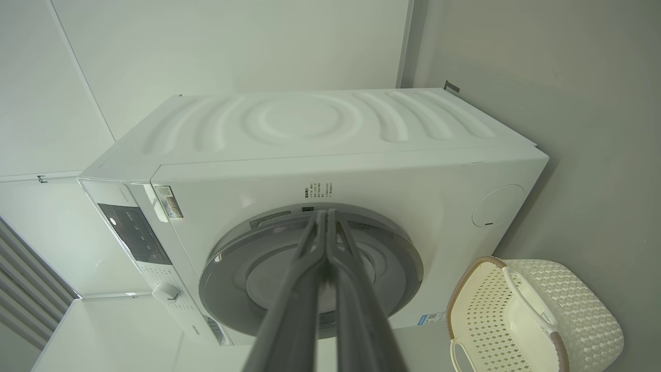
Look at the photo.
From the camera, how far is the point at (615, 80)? 26.9cm.
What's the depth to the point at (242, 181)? 31.6cm.
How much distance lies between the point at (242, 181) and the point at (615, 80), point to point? 44.4cm.
